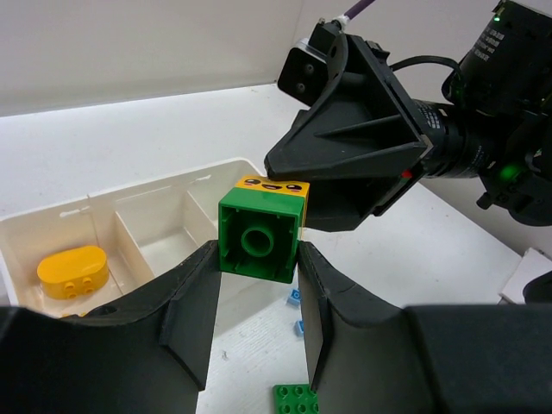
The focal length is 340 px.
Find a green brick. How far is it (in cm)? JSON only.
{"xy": [259, 242], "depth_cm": 14.3}
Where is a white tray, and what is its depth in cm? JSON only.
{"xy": [129, 191], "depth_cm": 36.3}
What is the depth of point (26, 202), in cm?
42.3
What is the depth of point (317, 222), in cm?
20.7
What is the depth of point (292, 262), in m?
0.14
